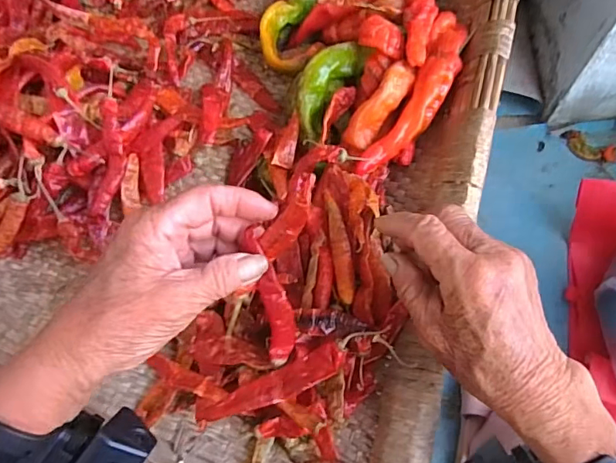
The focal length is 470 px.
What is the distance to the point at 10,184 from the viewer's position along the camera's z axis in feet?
1.34

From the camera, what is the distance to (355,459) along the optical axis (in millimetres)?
319

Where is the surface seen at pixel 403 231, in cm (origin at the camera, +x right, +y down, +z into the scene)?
(5.5, 0.0, 26.3)

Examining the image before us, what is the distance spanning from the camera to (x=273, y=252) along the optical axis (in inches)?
11.20

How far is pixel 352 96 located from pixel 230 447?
0.958ft

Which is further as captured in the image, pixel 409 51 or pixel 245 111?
pixel 245 111

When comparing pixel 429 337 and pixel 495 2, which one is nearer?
pixel 429 337

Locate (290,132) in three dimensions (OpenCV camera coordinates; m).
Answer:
(-0.013, -0.085, 0.413)

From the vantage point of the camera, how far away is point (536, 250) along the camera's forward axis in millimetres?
796

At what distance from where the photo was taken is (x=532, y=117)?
36.67 inches

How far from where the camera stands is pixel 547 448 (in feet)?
0.76

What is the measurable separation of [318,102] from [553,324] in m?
0.61

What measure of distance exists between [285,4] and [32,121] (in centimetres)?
24.7

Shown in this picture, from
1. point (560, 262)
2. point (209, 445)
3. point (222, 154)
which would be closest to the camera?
point (209, 445)

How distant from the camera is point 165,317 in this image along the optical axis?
0.25 meters

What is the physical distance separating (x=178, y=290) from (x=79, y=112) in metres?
0.24

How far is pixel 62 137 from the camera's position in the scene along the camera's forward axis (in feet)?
1.33

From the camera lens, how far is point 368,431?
1.066 feet

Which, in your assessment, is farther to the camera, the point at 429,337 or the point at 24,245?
the point at 24,245

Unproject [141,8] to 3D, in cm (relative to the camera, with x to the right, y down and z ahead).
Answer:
(-17.4, -23.8, 53.1)

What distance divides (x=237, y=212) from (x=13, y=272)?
0.23 meters

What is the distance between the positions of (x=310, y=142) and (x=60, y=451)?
273 mm

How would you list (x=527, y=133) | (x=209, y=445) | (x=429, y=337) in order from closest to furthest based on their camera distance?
1. (x=429, y=337)
2. (x=209, y=445)
3. (x=527, y=133)
